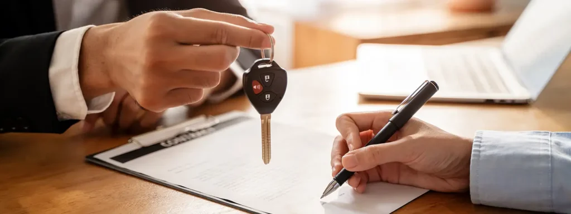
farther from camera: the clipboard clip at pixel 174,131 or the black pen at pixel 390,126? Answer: the clipboard clip
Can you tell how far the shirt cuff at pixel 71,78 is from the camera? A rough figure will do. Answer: 70cm
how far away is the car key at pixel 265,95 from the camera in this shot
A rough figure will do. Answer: 62cm
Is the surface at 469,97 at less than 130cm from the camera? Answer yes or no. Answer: yes
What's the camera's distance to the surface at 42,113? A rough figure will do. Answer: 71cm
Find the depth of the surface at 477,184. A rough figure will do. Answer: 59cm
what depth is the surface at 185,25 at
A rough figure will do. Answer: 61cm
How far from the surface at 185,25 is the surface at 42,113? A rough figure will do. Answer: 18cm
